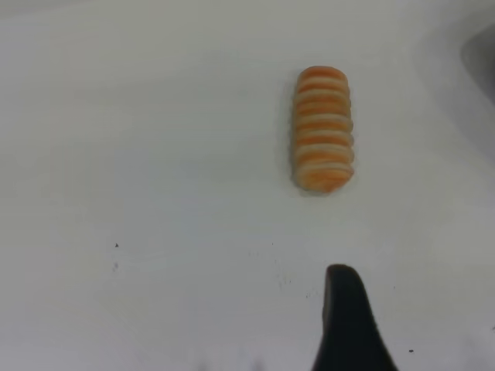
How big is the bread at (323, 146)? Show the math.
Physical span ≈ 14.2 cm
Endpoints: (323, 66), (323, 192)
Span in pixels = 192 − 66 = 126 px
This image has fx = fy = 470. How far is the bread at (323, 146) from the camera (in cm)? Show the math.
Distance = focal length × physical span ÷ span in pixels = 470 × 14.2 ÷ 126 = 53.0 cm
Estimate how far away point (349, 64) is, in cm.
57.0
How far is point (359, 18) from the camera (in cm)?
59.6
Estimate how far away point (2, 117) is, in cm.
51.9
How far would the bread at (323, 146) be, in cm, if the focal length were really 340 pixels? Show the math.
Distance = focal length × physical span ÷ span in pixels = 340 × 14.2 ÷ 126 = 38.3 cm
